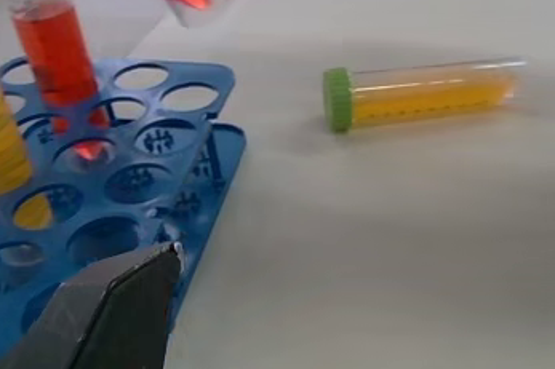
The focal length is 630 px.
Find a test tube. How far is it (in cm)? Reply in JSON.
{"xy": [383, 96], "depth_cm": 36.1}
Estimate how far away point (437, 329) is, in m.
0.257
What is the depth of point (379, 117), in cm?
36.8
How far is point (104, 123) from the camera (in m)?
0.327
